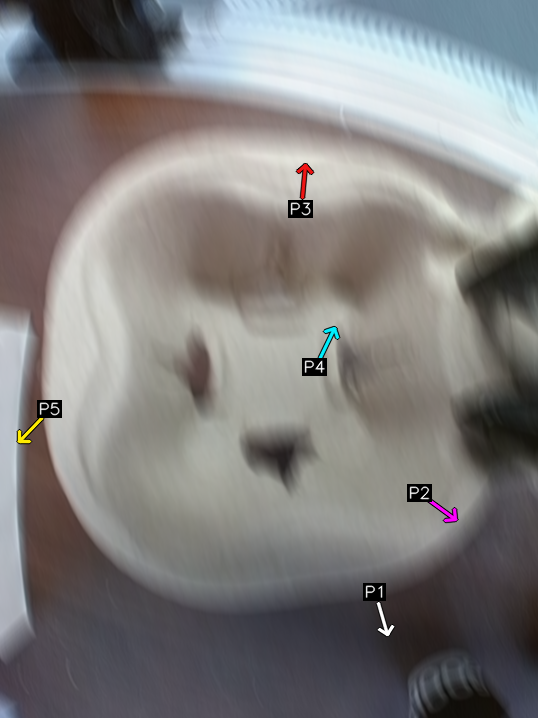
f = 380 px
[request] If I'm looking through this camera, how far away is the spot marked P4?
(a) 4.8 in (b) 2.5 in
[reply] (a)
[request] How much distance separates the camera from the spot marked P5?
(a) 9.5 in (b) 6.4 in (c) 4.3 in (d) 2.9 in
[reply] (a)
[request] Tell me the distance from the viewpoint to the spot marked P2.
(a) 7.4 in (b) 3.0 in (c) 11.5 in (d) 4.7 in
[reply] (b)
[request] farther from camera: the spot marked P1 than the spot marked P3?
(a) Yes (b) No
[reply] (a)
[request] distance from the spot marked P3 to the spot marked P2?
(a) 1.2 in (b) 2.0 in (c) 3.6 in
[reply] (c)
